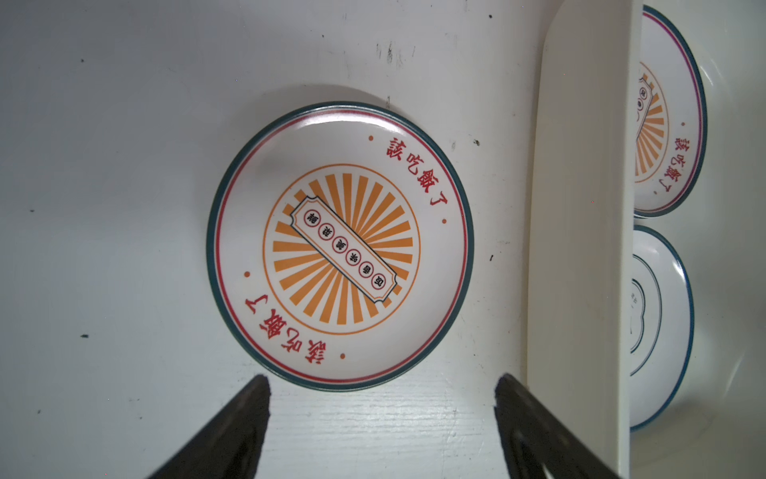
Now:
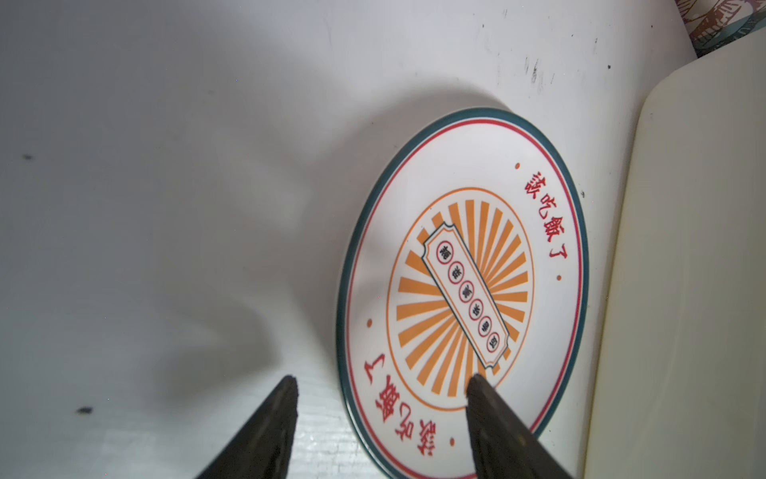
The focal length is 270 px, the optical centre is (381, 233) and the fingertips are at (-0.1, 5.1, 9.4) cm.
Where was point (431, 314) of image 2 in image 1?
[308, 265]
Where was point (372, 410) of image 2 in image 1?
[256, 331]
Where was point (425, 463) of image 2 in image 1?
[314, 368]
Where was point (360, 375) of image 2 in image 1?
[241, 308]
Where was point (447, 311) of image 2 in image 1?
[323, 261]
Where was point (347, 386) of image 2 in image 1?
[227, 316]
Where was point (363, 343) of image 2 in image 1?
[242, 287]
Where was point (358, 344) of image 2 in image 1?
[237, 288]
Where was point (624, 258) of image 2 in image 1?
[535, 191]
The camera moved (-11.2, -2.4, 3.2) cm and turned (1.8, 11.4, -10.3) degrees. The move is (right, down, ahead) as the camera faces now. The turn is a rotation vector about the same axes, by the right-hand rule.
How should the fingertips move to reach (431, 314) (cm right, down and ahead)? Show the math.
In image 1: (308, 265)
Lens distortion: small
With the camera's turn undone = (308, 265) rotated by (-1.8, -11.4, 10.3) degrees = (240, 257)
Disparity in x = 240 - 431 = -191 px
Pixels from centre = 240 - 381 = -141 px
Depth = (focal length · move right - pixels from centre · move ahead) / disparity = (270 · (-11.2) - (-141) · 3.2) / (-191) = (-3024 - (-451.2)) / (-191) = -2572.8 / (-191) = 13.5 cm
Right of the camera ≈ 2.5 cm
Down from the camera ≈ 3.8 cm
From the fingertips = (right, down, depth) - fingertips = (2.5, 3.8, 13.5) - (-0.1, 5.1, 9.4) = (2.6, -1.3, 4.1) cm
Between the fingers? no
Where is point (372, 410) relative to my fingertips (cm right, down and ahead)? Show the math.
In image 1: (256, 331)
Lens distortion: small
With the camera's turn undone = (256, 331) rotated by (-1.8, -11.4, 10.3) degrees = (162, 322)
Disparity in x = 162 - 372 = -210 px
Pixels from centre = 162 - 381 = -219 px
Depth = (focal length · move right - pixels from centre · move ahead) / disparity = (270 · (-11.2) - (-219) · 3.2) / (-210) = (-3024 - (-700.8)) / (-210) = -2323.2 / (-210) = 11.1 cm
Right of the camera ≈ -0.4 cm
Down from the camera ≈ 6.8 cm
From the fingertips = (right, down, depth) - fingertips = (-0.4, 6.8, 11.1) - (-0.1, 5.1, 9.4) = (-0.3, 1.7, 1.7) cm
Between the fingers? no
